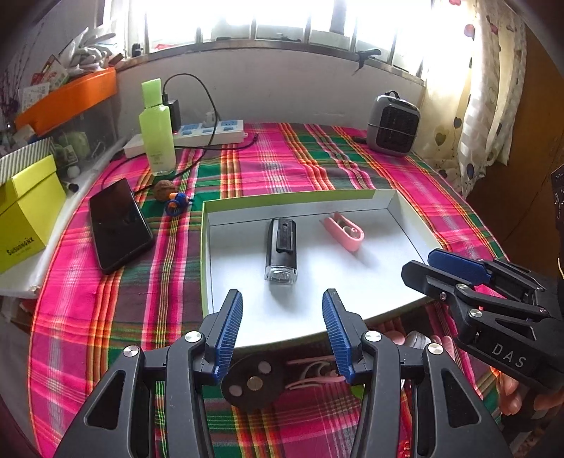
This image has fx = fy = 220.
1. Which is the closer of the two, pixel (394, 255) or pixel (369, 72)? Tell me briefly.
Pixel (394, 255) is closer.
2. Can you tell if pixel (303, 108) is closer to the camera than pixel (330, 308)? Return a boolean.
false
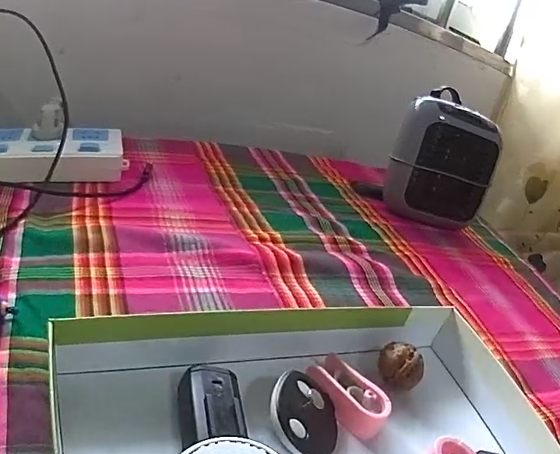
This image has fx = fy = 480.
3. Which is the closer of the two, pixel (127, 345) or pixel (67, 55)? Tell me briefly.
Pixel (127, 345) is closer.
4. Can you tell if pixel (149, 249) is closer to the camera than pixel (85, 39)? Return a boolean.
true
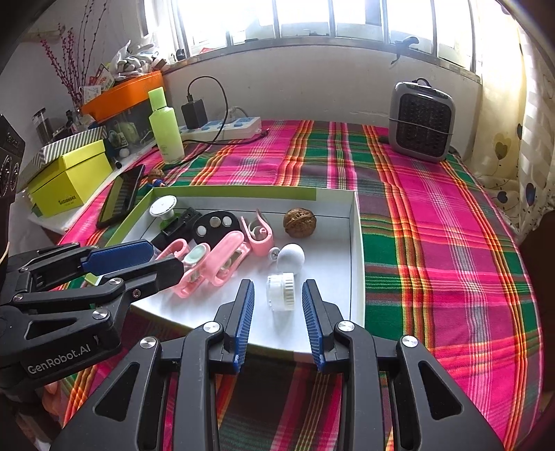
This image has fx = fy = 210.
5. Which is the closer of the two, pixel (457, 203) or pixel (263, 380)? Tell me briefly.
Pixel (263, 380) is closer.
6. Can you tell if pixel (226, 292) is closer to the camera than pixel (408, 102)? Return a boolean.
true
